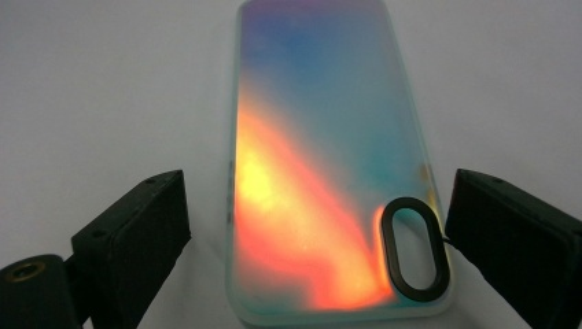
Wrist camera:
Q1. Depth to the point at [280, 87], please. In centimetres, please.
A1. 13.7cm

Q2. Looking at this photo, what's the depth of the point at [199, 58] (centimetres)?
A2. 14.6cm

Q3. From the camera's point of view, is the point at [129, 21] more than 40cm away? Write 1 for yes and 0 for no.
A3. 0

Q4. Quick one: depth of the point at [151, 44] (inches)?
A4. 5.9in

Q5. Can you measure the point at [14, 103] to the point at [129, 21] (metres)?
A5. 0.067m

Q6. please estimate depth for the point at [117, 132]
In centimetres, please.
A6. 12.8cm

